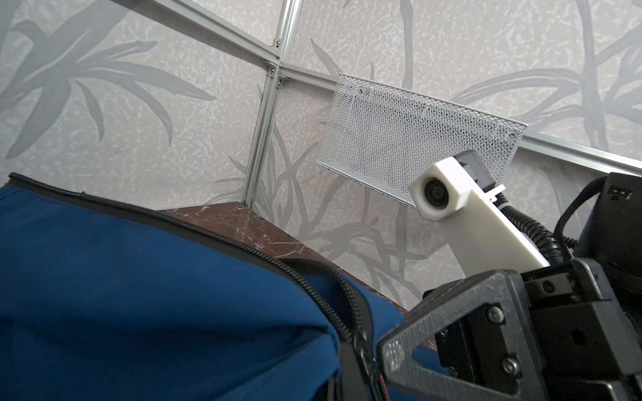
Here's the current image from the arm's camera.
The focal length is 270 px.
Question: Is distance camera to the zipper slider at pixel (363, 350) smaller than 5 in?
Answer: yes

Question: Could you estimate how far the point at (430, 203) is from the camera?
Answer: ~7.2 in

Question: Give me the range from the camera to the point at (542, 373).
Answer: ~4.8 in

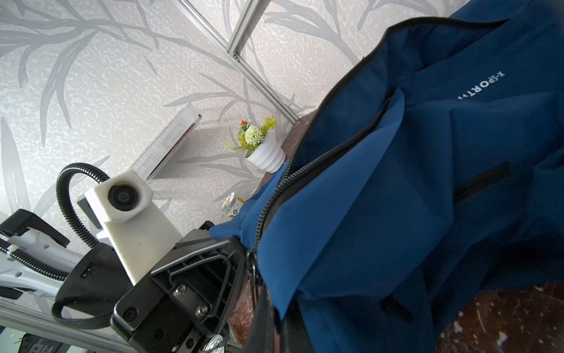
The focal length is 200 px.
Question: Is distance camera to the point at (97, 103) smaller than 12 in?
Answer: no

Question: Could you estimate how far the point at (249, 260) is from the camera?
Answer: ~4.6 in

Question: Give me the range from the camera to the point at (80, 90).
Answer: ~24.5 in

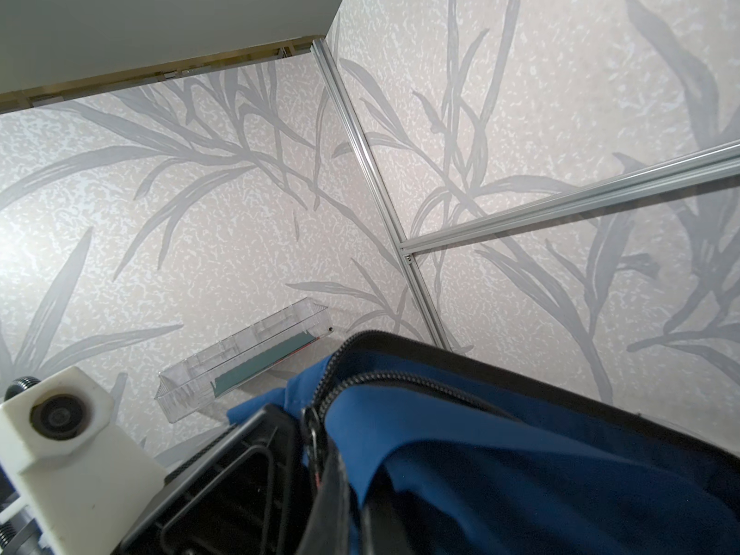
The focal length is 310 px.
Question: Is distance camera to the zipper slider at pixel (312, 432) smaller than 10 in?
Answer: yes

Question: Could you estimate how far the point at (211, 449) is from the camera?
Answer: ~4.6 in

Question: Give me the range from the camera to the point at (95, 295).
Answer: ~22.6 in

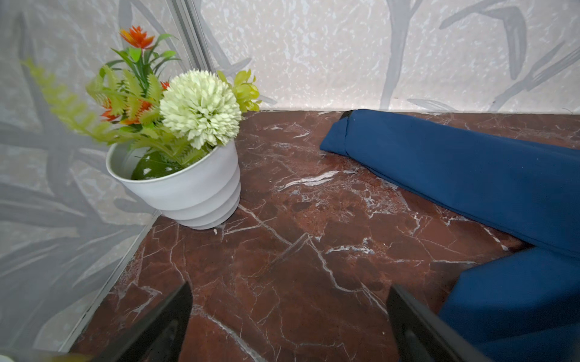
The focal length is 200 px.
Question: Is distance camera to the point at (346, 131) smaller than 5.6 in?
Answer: no

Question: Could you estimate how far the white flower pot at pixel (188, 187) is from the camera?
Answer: ~7.8 in

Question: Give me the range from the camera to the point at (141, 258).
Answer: ~10.3 in

